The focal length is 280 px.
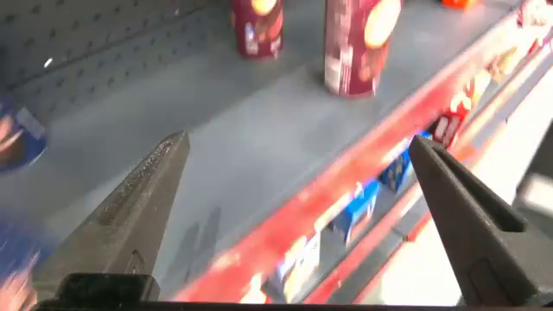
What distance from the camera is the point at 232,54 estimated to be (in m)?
0.425

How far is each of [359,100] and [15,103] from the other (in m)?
0.366

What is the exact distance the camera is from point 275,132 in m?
0.307

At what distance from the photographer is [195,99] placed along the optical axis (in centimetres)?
35.3

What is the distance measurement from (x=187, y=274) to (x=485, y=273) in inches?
7.62

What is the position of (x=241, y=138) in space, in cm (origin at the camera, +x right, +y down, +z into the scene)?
(-3.8, -2.1, 30.2)

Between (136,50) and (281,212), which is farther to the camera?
(136,50)

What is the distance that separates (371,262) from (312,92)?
0.583 metres

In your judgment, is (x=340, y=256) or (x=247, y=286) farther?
(x=340, y=256)

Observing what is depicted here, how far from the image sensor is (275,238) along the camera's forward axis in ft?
0.814

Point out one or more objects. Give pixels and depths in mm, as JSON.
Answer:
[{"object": "blurred blue can", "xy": [17, 137], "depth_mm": 276}, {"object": "maroon can", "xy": [354, 43], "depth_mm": 296}, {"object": "grey shelf", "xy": [258, 103], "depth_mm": 342}]

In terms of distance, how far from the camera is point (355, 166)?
296 millimetres

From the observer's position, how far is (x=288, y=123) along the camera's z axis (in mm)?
315

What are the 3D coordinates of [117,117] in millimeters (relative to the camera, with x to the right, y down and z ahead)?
(-193, -50, 341)

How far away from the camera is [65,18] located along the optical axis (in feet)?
1.011

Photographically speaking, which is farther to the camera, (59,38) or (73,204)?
(59,38)

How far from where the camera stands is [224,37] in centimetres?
45.7

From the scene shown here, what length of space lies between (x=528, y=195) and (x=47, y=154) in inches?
21.80
